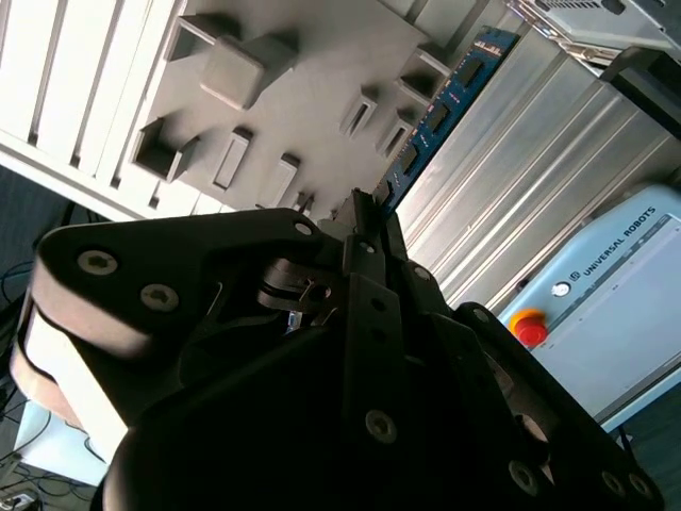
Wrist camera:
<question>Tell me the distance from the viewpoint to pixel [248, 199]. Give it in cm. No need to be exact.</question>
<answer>40 centimetres.</answer>
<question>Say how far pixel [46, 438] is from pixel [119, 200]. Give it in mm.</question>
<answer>1862 millimetres.</answer>
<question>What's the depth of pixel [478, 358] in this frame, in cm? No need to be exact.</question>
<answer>9 centimetres.</answer>
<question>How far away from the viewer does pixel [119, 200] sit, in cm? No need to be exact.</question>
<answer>41 centimetres.</answer>
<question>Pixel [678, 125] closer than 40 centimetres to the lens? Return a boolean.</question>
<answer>True</answer>
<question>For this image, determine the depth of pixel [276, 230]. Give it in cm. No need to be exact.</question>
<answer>11 centimetres.</answer>
